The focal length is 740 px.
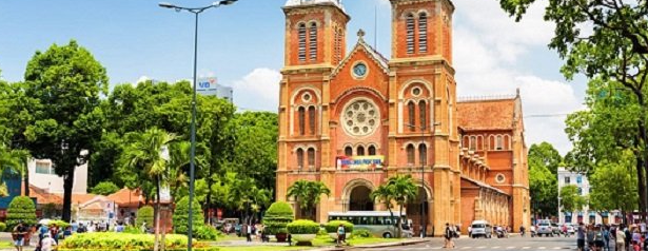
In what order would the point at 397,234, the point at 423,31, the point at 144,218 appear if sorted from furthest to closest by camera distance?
the point at 423,31 > the point at 397,234 > the point at 144,218

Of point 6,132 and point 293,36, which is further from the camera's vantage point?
point 293,36

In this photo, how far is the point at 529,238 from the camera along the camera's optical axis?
67.2 m

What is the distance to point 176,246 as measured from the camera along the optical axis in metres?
31.2

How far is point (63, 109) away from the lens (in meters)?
60.3

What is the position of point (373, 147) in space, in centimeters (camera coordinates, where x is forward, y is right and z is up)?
(7280, 488, -213)

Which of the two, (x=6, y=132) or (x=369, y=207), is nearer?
(x=6, y=132)

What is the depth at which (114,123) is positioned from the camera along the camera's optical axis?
209ft

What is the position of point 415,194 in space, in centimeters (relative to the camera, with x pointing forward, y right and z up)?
(6121, 760, -572)

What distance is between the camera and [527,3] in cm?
2436

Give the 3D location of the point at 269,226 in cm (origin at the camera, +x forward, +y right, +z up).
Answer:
(5209, -385, -708)

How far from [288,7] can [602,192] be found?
36.6m

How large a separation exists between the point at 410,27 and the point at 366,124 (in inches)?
411

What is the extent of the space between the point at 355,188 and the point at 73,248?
43275 millimetres

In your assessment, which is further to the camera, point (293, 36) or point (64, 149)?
point (293, 36)

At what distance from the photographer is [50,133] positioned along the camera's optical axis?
5915cm

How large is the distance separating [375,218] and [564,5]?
38415mm

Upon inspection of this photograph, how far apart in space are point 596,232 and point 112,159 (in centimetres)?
4499

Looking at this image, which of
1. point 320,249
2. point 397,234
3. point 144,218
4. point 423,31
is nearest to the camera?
point 320,249

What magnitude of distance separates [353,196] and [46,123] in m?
29.9

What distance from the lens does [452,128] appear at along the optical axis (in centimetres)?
7384

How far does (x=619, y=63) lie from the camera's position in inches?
1367

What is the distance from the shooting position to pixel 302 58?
7625 cm
